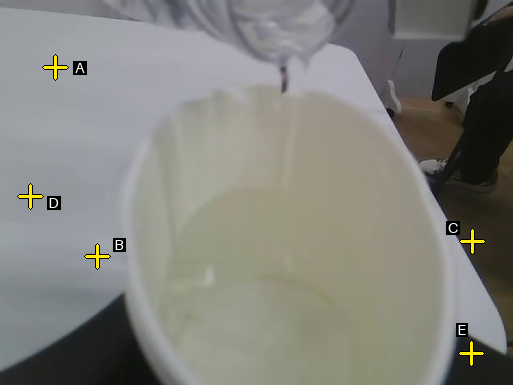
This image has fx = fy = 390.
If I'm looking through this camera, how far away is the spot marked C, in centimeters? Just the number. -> 125.7
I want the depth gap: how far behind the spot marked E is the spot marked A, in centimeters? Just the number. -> 28.7
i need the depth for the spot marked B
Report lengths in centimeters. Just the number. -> 19.6
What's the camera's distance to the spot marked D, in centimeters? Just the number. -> 22.4
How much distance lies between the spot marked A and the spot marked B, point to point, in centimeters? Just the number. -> 23.5
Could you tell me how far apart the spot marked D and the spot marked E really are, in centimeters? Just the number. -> 22.7
